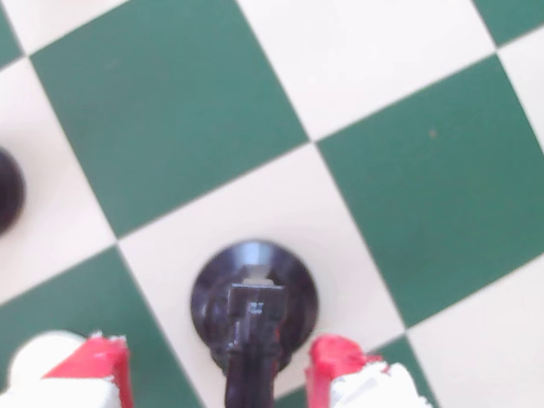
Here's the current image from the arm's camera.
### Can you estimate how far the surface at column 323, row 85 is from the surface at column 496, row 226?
0.039 metres

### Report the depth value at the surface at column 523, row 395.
0.126 metres

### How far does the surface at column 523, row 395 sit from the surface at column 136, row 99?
0.088 metres

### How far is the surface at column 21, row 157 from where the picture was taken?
0.123 metres

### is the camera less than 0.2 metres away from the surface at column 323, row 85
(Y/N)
Y

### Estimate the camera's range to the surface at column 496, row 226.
0.124 metres

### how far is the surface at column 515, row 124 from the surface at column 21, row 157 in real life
0.087 metres

